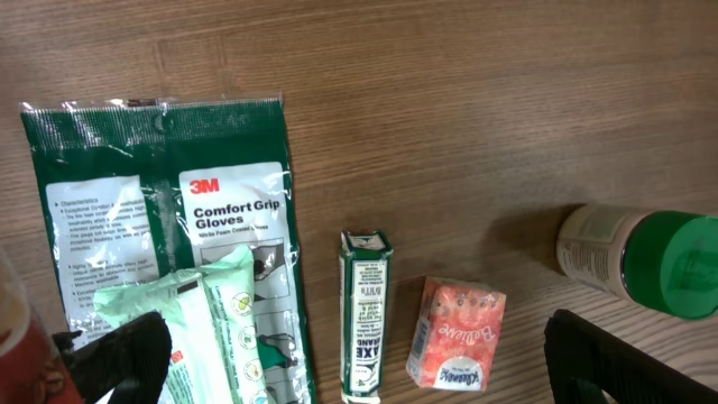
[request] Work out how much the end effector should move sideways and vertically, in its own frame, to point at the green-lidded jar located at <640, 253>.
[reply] 17.5 centimeters right and 5.5 centimeters down
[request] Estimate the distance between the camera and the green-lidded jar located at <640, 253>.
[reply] 22.5 centimeters
